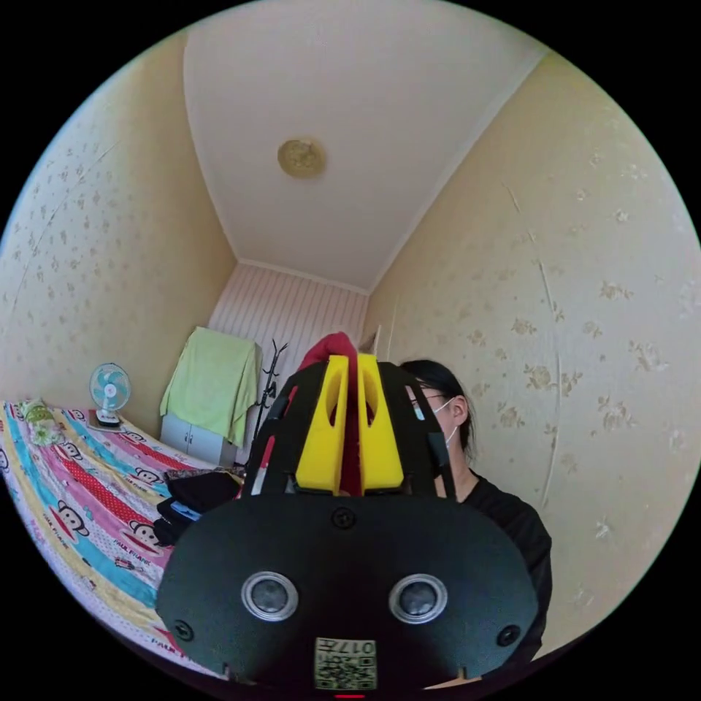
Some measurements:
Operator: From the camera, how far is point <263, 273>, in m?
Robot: 2.712 m
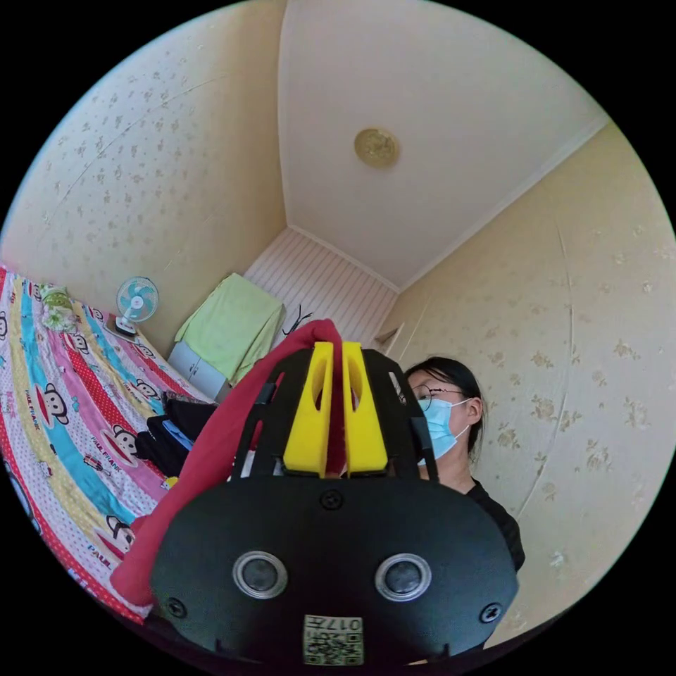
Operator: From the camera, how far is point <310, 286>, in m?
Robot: 2.716 m
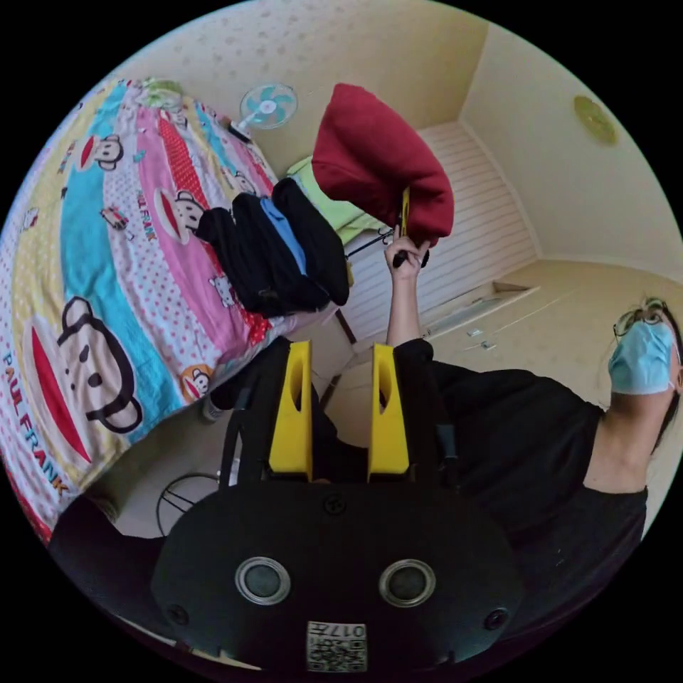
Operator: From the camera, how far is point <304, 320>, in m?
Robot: 0.594 m
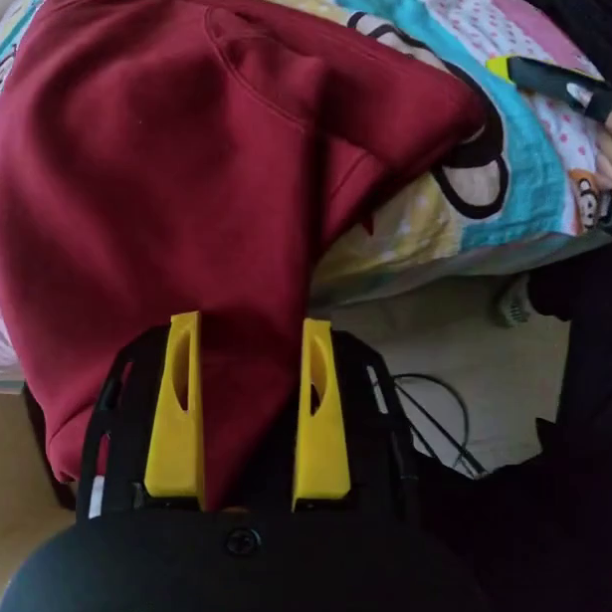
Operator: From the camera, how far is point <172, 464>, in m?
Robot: 0.059 m
